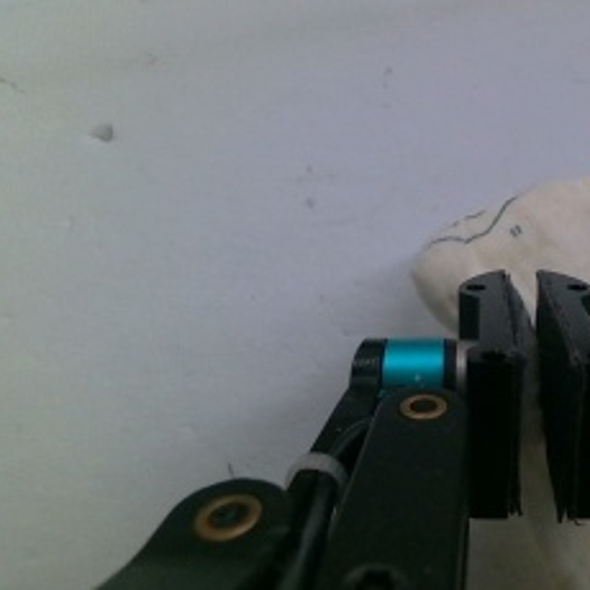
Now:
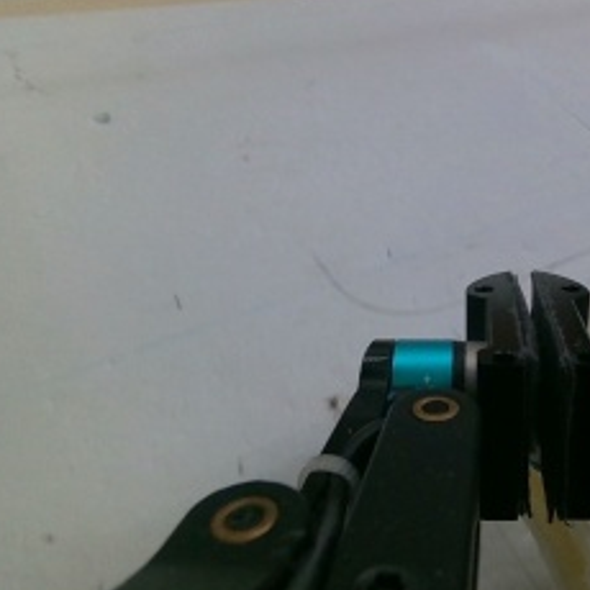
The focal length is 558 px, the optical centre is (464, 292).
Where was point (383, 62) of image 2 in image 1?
[472, 38]
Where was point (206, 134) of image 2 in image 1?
[248, 158]
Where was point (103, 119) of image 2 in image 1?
[105, 134]
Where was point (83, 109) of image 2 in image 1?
[75, 116]
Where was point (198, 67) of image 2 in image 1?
[230, 46]
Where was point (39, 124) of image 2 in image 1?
[14, 143]
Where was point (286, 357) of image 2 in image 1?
hidden
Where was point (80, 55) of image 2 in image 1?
[68, 25]
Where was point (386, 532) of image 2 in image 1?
on the gripper
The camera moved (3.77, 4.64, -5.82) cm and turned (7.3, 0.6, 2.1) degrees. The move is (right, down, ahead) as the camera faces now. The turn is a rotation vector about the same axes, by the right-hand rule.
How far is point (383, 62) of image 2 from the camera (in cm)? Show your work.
In image 1: (472, 38)
Lens distortion: small
Corrected for the turn = (472, 38) rotated by (-7.3, -0.6, -2.1) degrees = (458, 120)
Parallax in x = 458 - 383 = 75 px
Pixels from centre = 458 - 464 = -6 px
Depth = (focal length * move right - pixels from centre * move ahead) / parallax = (558 * 3.77 - (-6) * (-5.82)) / 75 = (2103.66 - 34.92) / 75 = 2068.74 / 75 = 27.6 cm
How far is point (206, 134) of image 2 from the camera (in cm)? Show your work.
In image 1: (248, 158)
Lens distortion: small
Corrected for the turn = (248, 158) rotated by (-7.3, -0.6, -2.1) degrees = (242, 239)
Parallax in y = 239 - 134 = 105 px
Pixels from centre = 239 - 292 = -53 px
Depth = (focal length * move down - pixels from centre * move ahead) / parallax = (558 * 4.64 - (-53) * (-5.82)) / 105 = (2589.12 - 308.46) / 105 = 2280.66 / 105 = 21.7 cm
